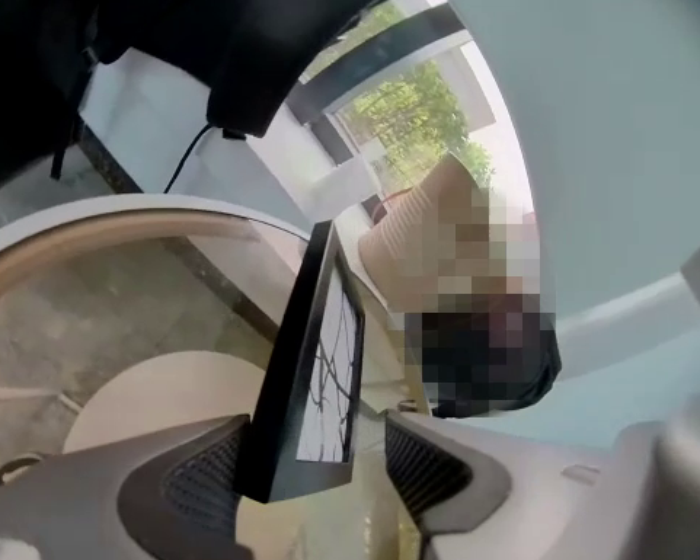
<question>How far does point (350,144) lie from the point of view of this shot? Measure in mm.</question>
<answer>about 554 millimetres</answer>
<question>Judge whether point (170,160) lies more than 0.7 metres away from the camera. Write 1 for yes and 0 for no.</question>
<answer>0</answer>
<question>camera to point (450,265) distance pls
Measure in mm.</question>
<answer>about 416 millimetres</answer>
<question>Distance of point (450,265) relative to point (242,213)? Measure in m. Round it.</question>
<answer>about 0.38 metres</answer>
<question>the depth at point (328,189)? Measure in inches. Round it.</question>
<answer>about 15 inches</answer>
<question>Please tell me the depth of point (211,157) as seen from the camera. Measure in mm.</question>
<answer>about 298 millimetres</answer>
